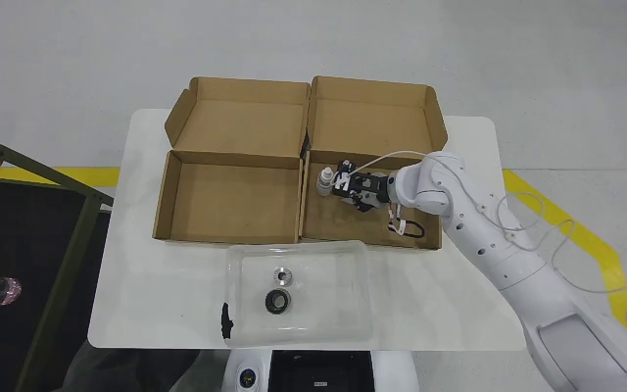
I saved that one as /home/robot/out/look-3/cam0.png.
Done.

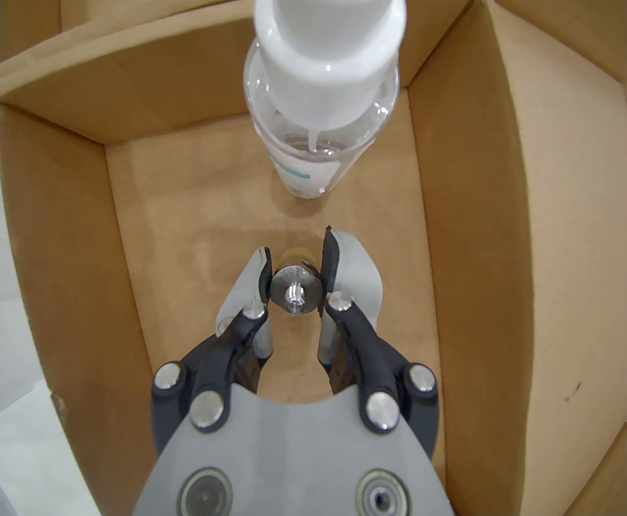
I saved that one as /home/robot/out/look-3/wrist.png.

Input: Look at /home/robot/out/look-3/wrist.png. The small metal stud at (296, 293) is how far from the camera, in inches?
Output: 4.0 inches
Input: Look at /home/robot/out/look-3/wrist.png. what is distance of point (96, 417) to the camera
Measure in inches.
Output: 4.6 inches
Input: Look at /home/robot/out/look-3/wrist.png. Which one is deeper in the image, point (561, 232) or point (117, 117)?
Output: point (117, 117)
